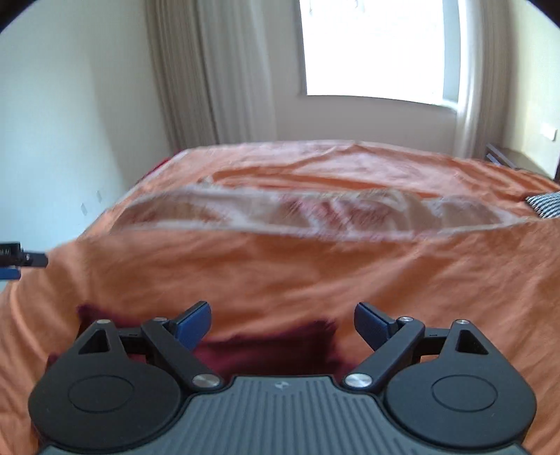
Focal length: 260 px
Prompt: depth from camera for the point at (171,264)
a) 23.0cm b) 35.7cm
Response: b

Prompt: does the point at (255,162) sit further than 40cm away from the lens
a) Yes b) No
Response: a

Prompt: Measure the straight-line distance from the point at (176,118) to the point at (171,264).
a) 403.2cm b) 245.4cm
Response: b

